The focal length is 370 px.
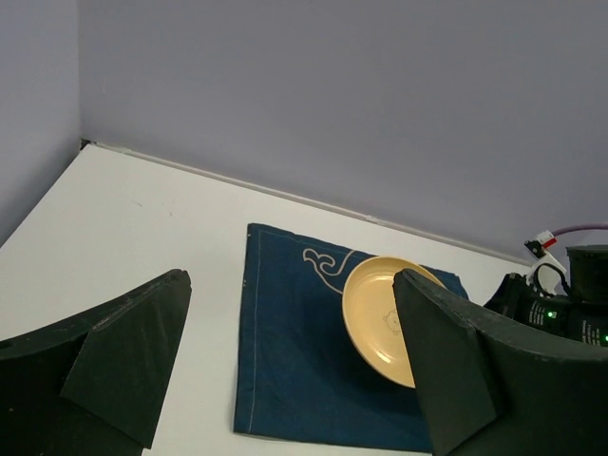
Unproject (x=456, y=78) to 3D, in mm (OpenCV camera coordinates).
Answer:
(270, -279, 664)

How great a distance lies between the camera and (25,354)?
67 millimetres

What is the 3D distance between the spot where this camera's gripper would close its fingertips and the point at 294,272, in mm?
481

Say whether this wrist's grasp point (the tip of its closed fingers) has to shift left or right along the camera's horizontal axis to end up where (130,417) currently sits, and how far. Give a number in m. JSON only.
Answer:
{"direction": "left", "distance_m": 0.042}

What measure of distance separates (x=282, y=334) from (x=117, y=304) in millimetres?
439

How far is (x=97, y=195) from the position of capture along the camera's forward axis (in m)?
0.59

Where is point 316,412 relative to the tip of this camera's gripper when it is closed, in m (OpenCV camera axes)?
(0.018, 0.206, 0.309)

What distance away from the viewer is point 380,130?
28.53 inches

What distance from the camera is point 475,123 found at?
2.370 feet

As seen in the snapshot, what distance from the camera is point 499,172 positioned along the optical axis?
80.0 centimetres

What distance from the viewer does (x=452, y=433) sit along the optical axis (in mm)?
93

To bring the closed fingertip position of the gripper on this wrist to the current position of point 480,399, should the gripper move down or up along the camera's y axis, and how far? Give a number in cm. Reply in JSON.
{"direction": "down", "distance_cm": 1.9}

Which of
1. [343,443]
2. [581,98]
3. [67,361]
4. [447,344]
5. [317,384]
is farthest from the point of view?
[581,98]

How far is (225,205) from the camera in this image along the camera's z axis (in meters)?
0.69

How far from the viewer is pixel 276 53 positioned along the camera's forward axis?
2.049 ft

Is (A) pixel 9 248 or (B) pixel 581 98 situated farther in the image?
(B) pixel 581 98

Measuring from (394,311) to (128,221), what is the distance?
43.0 centimetres

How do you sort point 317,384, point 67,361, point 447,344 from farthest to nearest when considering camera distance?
point 317,384
point 447,344
point 67,361

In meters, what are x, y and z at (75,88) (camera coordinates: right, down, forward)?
(-0.396, -0.248, 0.630)

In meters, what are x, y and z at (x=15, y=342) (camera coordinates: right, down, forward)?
(-0.062, 0.023, 0.078)

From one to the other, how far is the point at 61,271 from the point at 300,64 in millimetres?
486

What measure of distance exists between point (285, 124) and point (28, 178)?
42.6 centimetres

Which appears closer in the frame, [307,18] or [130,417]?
[130,417]

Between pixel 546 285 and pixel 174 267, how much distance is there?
0.51 meters

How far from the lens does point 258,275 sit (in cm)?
59.3

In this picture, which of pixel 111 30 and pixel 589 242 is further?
pixel 589 242

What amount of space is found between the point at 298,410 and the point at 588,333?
339 millimetres
